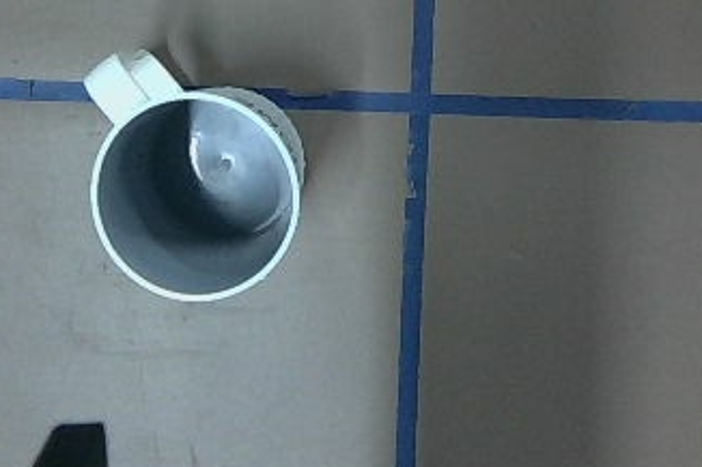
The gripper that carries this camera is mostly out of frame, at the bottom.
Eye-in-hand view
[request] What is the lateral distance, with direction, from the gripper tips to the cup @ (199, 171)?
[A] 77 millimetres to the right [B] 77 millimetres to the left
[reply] B
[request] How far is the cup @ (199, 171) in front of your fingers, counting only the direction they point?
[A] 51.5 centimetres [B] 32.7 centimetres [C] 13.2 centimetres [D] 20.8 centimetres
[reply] B
